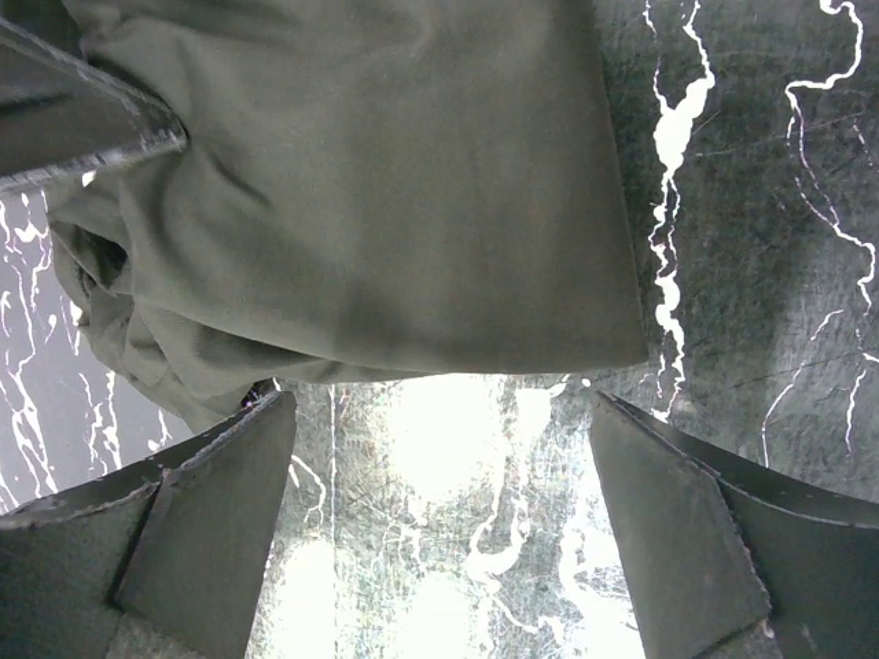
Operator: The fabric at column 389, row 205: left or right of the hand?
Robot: left
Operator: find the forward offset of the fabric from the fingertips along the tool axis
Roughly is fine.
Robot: 69 mm
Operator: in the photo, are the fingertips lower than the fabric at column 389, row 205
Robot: yes
